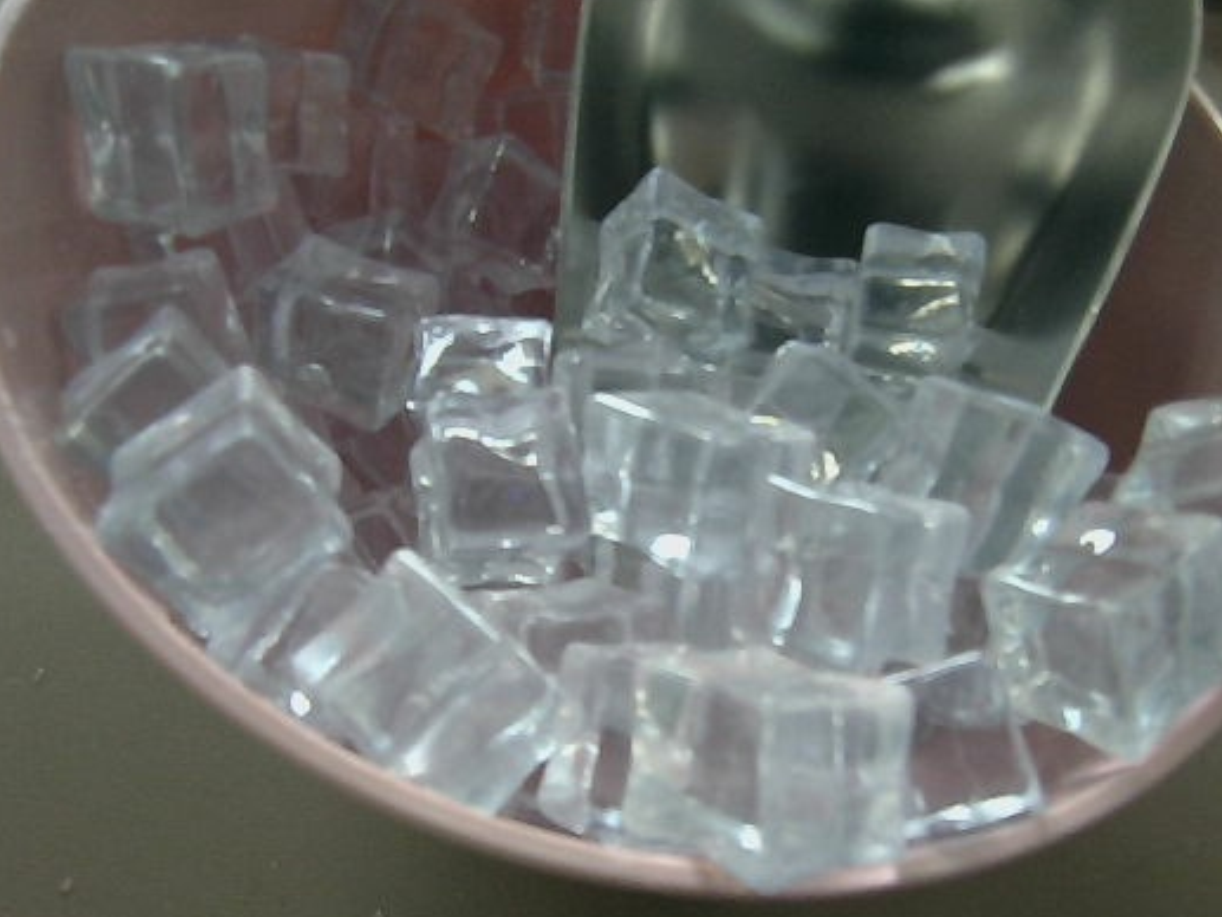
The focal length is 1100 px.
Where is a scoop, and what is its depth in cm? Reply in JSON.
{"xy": [1008, 116], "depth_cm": 18.4}
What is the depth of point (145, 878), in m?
0.230
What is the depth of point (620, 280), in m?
0.182
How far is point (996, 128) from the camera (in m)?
0.184
